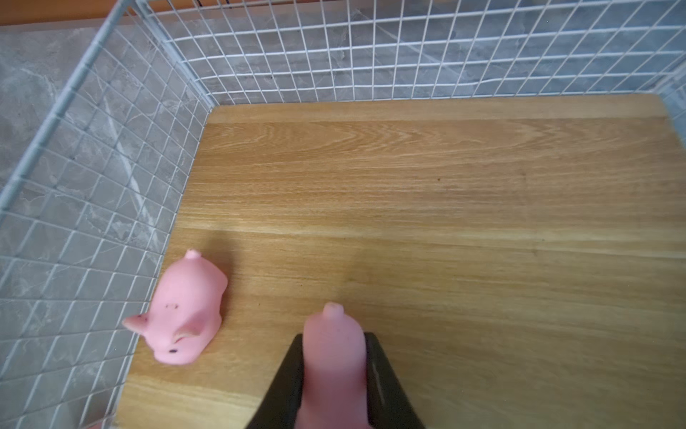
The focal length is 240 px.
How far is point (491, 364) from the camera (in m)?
0.108
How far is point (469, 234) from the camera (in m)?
0.129
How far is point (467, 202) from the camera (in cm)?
13.5
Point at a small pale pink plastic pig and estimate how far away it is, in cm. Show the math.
Location: (179, 324)
Endpoints: (156, 288), (213, 336)
Span in pixels = sqrt((213 - 156)^2 + (336 - 288)^2) = 75 px
Physical span: about 3.5 cm
Distance = focal length * physical span / span in pixels = 240 * 3.5 / 75 = 11.2 cm
